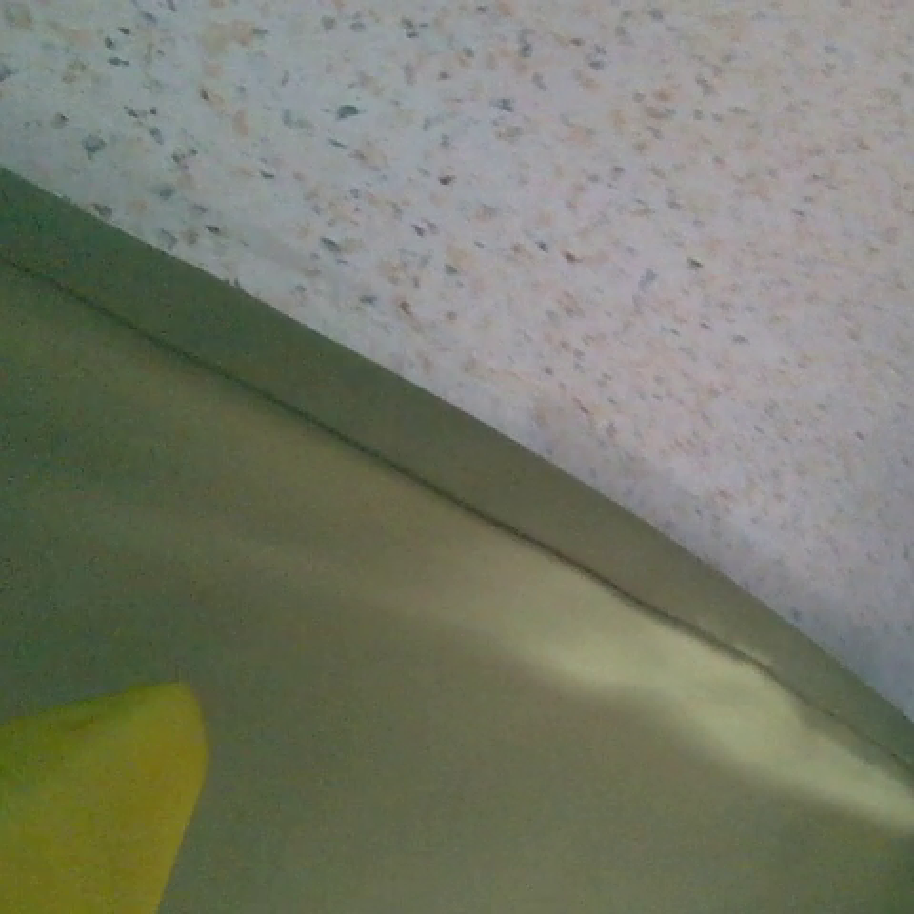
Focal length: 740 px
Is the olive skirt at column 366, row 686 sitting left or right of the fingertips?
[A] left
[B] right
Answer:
[A] left
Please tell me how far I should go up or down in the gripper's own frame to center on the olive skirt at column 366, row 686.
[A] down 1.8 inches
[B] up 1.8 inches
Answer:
[A] down 1.8 inches
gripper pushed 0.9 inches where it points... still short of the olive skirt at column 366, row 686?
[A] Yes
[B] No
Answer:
[A] Yes
